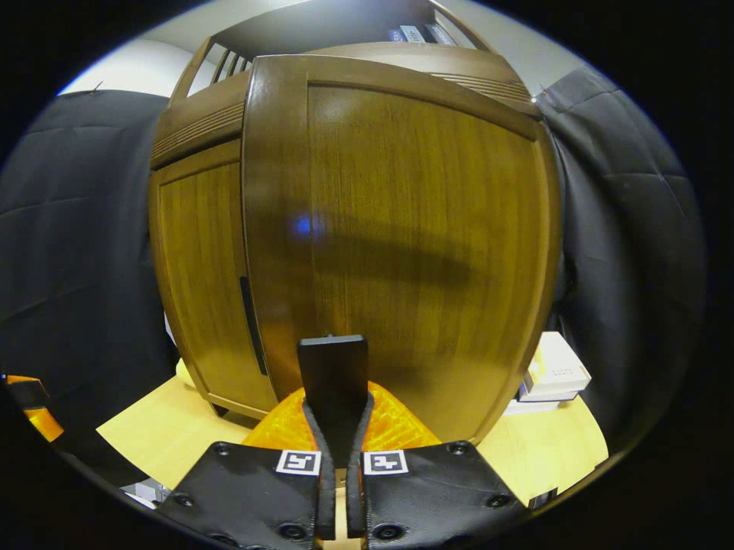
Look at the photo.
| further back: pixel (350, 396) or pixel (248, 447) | Pixel (350, 396) |
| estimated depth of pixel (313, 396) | 10.0 centimeters |
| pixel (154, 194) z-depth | 12.9 centimeters |
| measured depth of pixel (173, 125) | 10.4 centimeters |
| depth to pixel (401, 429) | 8.4 centimeters |
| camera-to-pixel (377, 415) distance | 9.6 centimeters |
